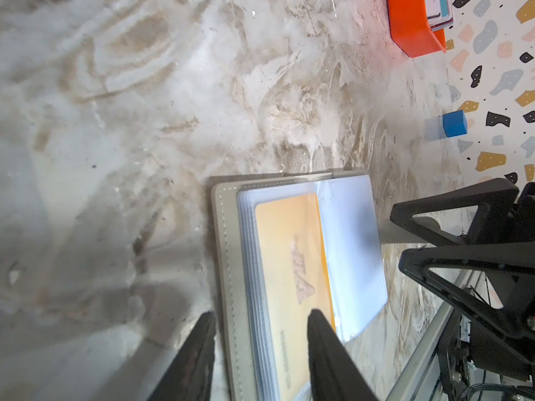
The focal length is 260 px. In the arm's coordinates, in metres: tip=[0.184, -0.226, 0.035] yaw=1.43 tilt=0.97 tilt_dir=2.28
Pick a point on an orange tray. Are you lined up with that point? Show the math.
Orange tray: pixel (412, 36)
Spot straight below the gripper: (213, 315)
Gap right in the picture ≈ 0.252 m
Gap up in the picture ≈ 0.250 m
Picture right, in the arm's axes = (cos(yaw), sin(yaw)) = (cos(1.43), sin(1.43)) = (0.140, 0.990)
Picture up, in the arm's axes = (-sin(yaw), cos(yaw)) = (-0.990, 0.140)
Move = gap right × picture right + gap up × picture up = 0.252 × (0.140, 0.990) + 0.250 × (-0.990, 0.140) = (-0.212, 0.284) m
Goal = tip + move = (0.184, -0.226) + (-0.212, 0.284) = (-0.028, 0.058) m
Length of the move = √((-0.212)² + 0.284²) = 0.354 m
Lined up (within 0.02 m)? 0.354 ≥ 0.02, so no
